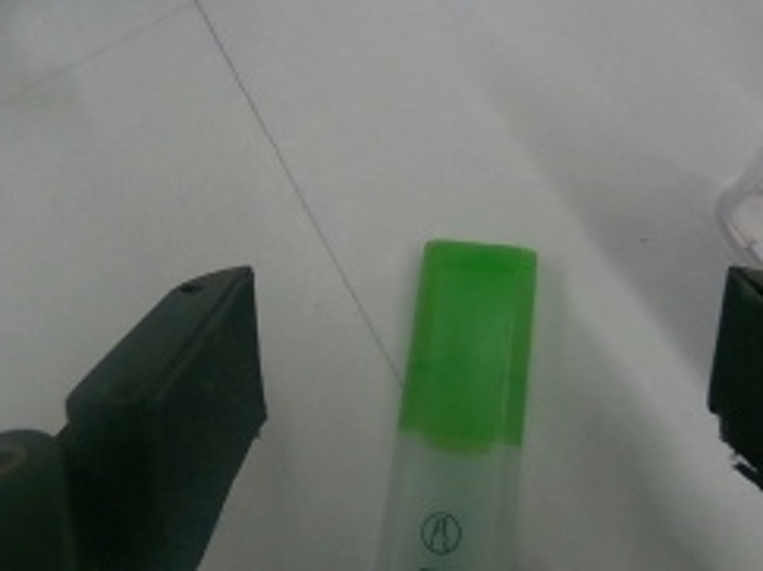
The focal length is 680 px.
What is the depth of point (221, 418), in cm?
8.5
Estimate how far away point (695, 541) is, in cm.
12.9
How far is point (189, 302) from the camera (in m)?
0.088
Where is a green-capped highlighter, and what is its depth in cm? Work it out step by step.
Position in the image: (447, 531)
Endpoints: (398, 443), (517, 455)
Apparent span = sqrt((517 - 398)**2 + (455 - 443)**2) = 120 px
Actual span ~ 2.2 cm
Depth = focal length * actual span / apparent span = 680 * 2.2 / 120 = 12.5 cm
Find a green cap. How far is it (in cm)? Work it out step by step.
Position in the image: (466, 378)
Endpoints: (459, 450), (477, 247)
Apparent span = sqrt((477 - 459)**2 + (450 - 247)**2) = 204 px
Actual span ~ 4.0 cm
Depth = focal length * actual span / apparent span = 680 * 4.0 / 204 = 13.3 cm
